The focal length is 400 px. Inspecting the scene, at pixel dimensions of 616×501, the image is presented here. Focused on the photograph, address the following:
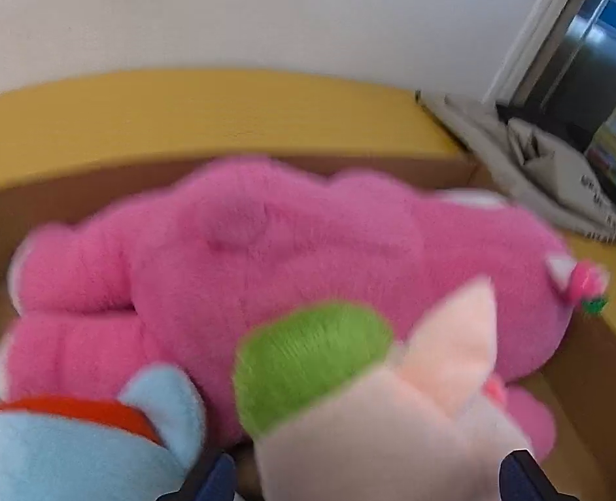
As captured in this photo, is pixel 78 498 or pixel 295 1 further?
pixel 295 1

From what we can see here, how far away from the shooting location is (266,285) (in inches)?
6.44

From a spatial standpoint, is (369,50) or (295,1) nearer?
(295,1)

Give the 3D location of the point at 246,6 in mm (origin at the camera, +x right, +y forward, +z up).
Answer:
(-113, 569, 406)

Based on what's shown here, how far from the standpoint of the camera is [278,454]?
0.114 m

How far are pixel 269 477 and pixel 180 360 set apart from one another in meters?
0.069

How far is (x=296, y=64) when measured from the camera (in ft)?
2.213

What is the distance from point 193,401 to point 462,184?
0.311 meters

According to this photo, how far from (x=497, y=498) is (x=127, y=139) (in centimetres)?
46.9

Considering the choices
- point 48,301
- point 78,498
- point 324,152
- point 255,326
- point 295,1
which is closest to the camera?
point 78,498

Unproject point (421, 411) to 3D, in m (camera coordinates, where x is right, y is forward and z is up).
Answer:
(0.034, 0.111, -0.048)

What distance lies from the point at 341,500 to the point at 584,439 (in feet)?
0.878

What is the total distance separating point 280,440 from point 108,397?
0.312 ft

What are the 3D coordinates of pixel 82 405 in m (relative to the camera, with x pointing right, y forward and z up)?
(-0.087, 0.126, -0.052)

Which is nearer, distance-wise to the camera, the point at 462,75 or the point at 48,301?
the point at 48,301

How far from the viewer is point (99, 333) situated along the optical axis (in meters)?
0.172

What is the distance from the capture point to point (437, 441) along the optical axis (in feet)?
0.347

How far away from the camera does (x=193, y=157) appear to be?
253 millimetres

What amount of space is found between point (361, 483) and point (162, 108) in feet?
1.674

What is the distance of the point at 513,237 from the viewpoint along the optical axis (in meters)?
0.211

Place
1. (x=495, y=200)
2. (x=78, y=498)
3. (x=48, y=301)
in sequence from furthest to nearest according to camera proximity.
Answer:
(x=495, y=200) → (x=48, y=301) → (x=78, y=498)

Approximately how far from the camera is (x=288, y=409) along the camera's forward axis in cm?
11.6

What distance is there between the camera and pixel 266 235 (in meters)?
0.171
